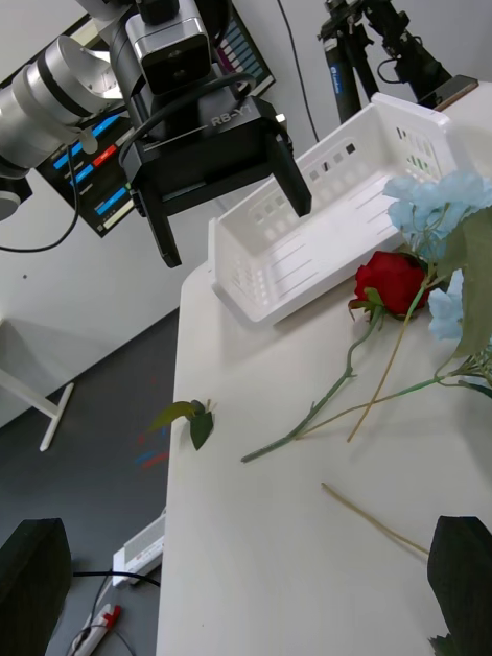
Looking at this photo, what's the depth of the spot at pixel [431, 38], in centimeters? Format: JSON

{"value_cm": 203.6}

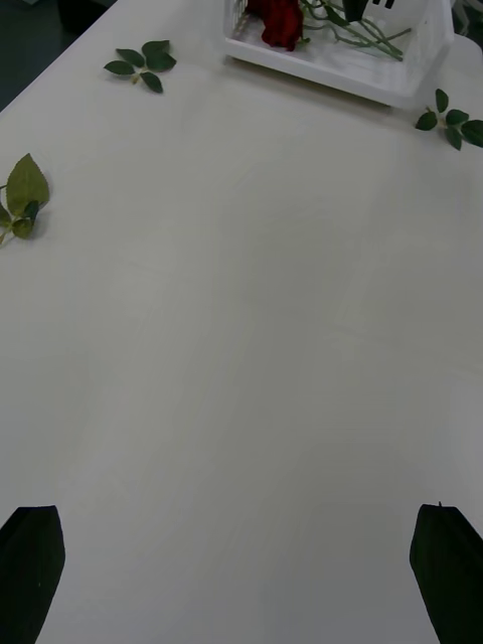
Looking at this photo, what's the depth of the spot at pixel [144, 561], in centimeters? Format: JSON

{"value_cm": 29.2}

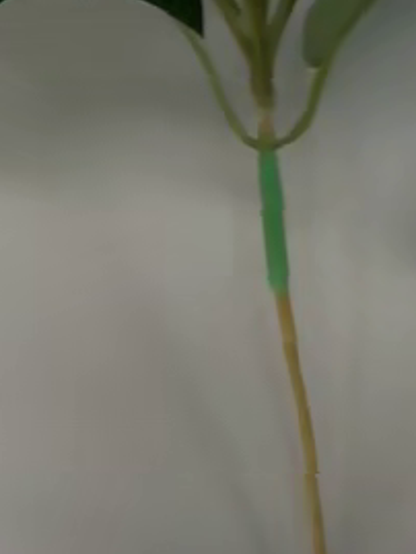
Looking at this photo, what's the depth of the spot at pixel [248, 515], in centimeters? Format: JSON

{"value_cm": 23.4}

